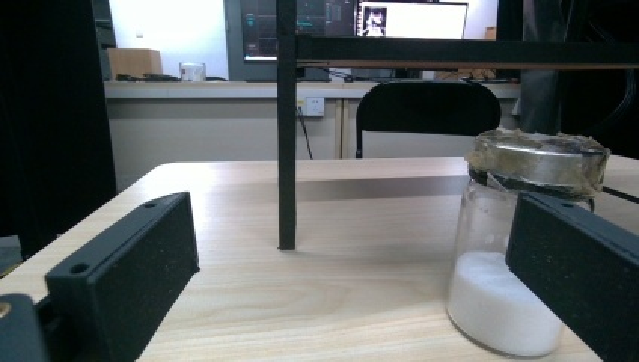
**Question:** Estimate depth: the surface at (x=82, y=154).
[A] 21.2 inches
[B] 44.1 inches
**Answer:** [B] 44.1 inches

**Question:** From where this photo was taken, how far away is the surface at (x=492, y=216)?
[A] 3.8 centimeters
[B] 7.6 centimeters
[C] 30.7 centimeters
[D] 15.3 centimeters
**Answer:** [D] 15.3 centimeters

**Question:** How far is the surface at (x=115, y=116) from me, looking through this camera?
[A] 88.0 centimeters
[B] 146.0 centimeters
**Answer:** [B] 146.0 centimeters

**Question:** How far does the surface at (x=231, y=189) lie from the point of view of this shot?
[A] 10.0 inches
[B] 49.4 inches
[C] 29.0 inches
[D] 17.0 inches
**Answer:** [D] 17.0 inches

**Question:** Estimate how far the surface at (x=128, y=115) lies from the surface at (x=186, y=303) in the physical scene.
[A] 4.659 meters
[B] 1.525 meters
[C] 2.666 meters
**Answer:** [B] 1.525 meters

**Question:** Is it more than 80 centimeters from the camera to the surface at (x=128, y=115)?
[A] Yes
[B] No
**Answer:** [A] Yes

